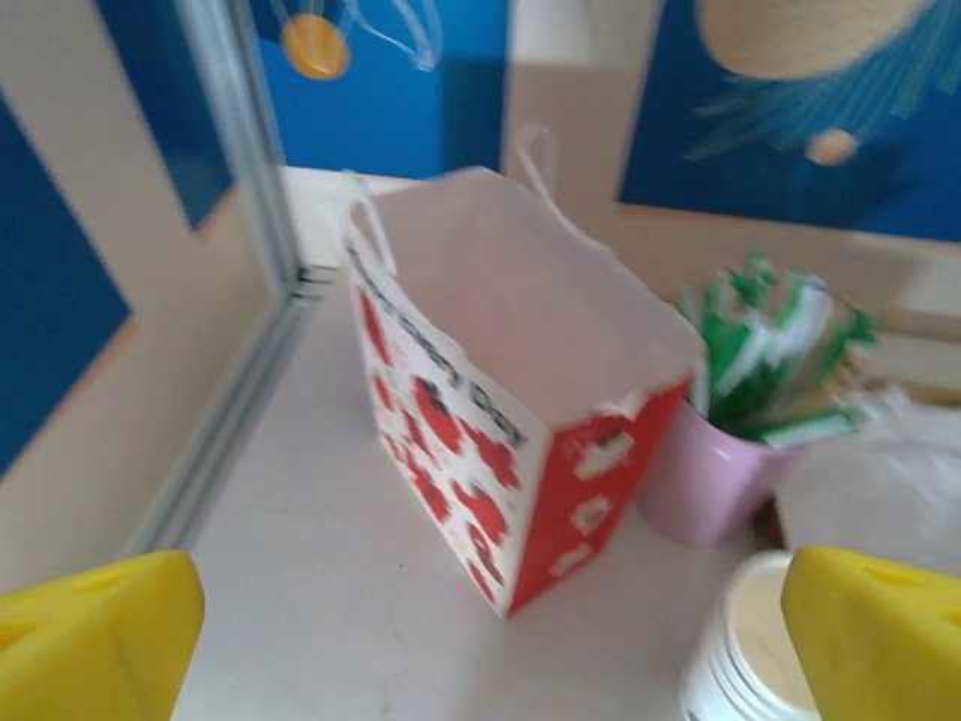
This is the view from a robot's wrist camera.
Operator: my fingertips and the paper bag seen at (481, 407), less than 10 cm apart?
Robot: nope
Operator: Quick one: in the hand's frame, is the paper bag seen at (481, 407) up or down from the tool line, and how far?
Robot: down by 8.9 cm
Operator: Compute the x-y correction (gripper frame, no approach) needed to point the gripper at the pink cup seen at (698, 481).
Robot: right by 16.4 cm; down by 20.9 cm
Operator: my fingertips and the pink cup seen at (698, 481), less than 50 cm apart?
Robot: yep
